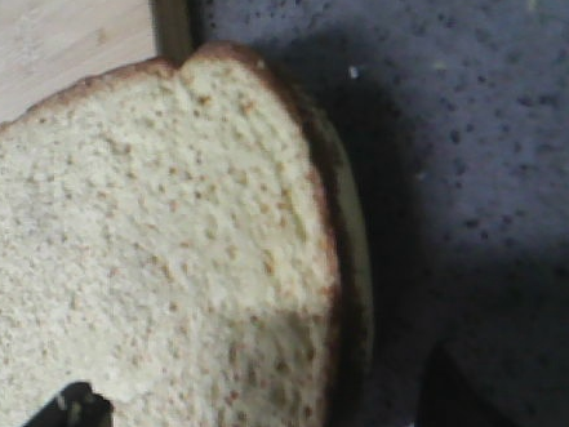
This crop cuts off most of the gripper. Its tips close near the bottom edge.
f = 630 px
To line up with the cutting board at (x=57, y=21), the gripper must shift left.
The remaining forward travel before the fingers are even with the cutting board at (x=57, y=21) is 4.9 inches.
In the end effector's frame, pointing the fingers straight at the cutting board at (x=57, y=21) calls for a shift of 2.6 inches to the left and 2.7 inches up.
